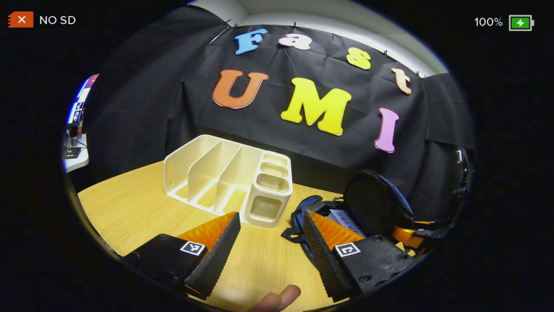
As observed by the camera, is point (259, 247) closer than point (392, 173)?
Yes

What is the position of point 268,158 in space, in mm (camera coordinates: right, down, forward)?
(-25, 2, 465)

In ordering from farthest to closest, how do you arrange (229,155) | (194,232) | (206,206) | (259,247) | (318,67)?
(318,67), (229,155), (206,206), (259,247), (194,232)

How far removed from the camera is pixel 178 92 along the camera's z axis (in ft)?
2.03

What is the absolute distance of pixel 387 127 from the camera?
568 millimetres

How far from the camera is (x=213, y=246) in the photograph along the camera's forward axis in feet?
0.23

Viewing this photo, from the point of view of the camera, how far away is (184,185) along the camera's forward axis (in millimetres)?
379

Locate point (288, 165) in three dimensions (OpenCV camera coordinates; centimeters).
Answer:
(3.8, 2.9, 43.3)

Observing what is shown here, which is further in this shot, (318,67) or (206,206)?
(318,67)

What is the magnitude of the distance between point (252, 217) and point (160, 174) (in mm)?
397

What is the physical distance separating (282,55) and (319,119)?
51.4 cm

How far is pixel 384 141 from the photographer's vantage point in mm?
586

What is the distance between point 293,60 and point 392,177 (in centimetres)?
99.9

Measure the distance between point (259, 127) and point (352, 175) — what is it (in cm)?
58.9

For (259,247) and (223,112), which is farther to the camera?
(223,112)

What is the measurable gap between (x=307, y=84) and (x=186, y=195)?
778 mm

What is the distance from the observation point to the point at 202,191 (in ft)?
1.30

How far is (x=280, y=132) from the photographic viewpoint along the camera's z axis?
68.0 cm

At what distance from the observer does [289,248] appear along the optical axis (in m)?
0.28

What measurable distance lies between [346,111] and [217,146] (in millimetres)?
653

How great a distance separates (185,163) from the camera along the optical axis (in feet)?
1.24

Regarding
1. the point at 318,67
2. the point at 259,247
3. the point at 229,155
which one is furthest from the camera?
the point at 318,67

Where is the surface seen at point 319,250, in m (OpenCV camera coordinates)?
(0.033, 0.082, 0.080)
